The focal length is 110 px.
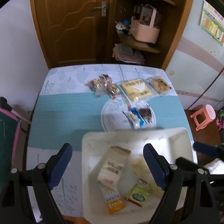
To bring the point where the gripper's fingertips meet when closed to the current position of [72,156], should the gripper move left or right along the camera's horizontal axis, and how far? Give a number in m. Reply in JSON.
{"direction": "left", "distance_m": 0.113}

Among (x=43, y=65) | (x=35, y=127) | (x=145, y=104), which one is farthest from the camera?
(x=43, y=65)

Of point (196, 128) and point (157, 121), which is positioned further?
point (196, 128)

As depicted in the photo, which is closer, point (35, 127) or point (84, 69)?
point (35, 127)

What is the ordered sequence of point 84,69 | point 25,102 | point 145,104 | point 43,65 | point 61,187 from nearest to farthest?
point 61,187, point 145,104, point 84,69, point 25,102, point 43,65

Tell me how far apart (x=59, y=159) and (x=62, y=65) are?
1.554m

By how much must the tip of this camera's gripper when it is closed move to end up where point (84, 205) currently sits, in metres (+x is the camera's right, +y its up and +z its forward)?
(-0.050, -0.162, 0.027)

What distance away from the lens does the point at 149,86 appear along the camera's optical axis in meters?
0.430

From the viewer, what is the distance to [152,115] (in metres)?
0.385

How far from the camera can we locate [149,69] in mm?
540

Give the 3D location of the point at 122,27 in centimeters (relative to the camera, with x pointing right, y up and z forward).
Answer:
(11.0, 79.9, 76.0)

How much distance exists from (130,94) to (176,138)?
0.234 meters

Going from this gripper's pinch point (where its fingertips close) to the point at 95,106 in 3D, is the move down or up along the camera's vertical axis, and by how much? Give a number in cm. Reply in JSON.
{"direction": "up", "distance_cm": 6.0}

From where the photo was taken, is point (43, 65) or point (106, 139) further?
point (43, 65)

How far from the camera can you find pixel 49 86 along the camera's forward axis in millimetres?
416

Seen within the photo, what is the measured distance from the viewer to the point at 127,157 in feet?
0.953

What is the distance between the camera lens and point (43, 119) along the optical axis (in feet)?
1.098

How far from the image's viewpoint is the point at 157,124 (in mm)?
369

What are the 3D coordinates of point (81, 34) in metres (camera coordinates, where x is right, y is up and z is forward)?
(-0.337, 0.899, 0.944)

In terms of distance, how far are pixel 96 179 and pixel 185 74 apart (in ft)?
3.273

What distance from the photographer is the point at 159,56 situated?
0.661m

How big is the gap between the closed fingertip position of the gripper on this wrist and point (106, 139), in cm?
15.9

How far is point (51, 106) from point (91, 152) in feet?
0.771

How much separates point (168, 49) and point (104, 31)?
0.782m

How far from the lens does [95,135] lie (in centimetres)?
25.5

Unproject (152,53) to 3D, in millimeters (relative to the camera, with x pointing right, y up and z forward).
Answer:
(349, 492, 748)

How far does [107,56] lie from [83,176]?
1.345m
